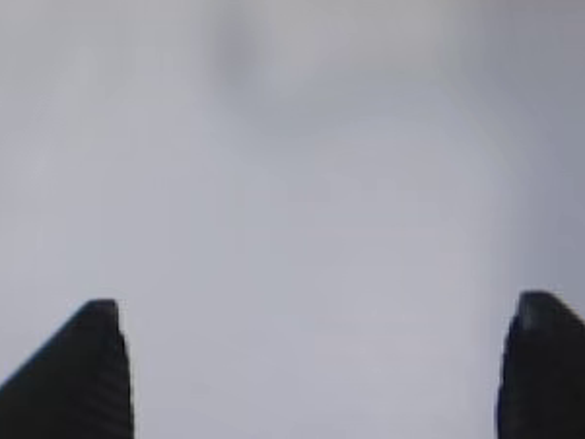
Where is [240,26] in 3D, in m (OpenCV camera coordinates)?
(-0.018, -0.066, 0.322)

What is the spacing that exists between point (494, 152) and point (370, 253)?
2.15 inches

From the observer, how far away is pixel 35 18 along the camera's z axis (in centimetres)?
33.2

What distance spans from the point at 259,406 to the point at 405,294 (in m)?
0.066

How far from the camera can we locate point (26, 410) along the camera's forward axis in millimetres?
92

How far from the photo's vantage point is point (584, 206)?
0.316 metres

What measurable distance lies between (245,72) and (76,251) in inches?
3.49

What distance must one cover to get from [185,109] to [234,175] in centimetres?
2.9

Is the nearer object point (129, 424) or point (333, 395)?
point (129, 424)

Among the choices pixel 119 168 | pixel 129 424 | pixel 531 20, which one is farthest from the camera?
pixel 119 168

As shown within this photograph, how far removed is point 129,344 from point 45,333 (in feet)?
0.102

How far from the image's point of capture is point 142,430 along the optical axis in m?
0.354

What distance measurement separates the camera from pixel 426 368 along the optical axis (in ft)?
1.097

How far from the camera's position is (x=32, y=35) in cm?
33.3

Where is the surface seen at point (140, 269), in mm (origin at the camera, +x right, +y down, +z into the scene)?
(-54, 17, 343)

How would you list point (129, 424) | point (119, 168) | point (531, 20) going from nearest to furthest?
point (129, 424) → point (531, 20) → point (119, 168)

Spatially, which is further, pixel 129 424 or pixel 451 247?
pixel 451 247

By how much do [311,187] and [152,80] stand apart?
6.7cm

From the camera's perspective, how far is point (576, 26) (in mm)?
306

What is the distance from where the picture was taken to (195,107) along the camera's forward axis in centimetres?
32.9

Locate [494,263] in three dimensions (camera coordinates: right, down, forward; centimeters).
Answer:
(6.8, 1.5, 32.4)

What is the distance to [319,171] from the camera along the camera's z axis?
0.327 meters

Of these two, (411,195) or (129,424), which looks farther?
(411,195)
